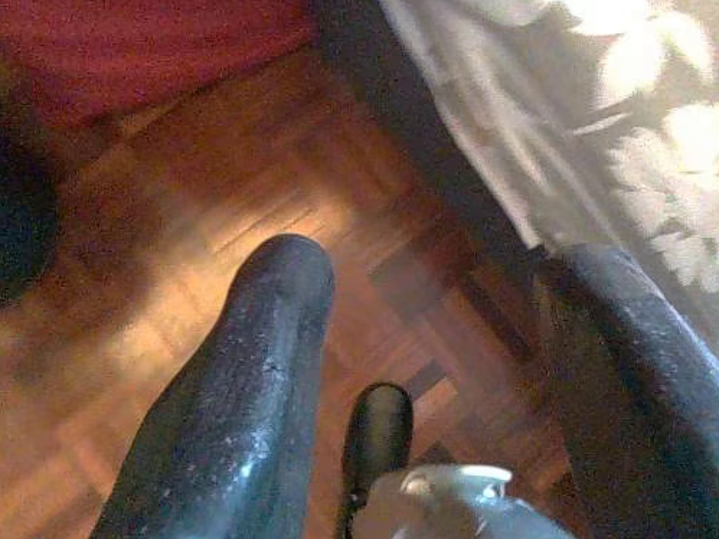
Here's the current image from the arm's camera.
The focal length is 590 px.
Give the depth of the parquet floor at pixel (x=189, y=226) relative to the camera. (Unit: millimeters) Number only.
702
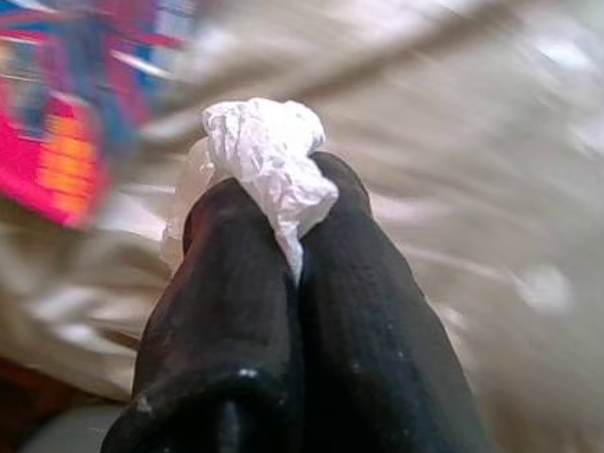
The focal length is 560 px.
Give the depth of the crumpled white tissue wad at pixel (x=260, y=157) relative to the camera. (Unit: millimeters) Number only.
72
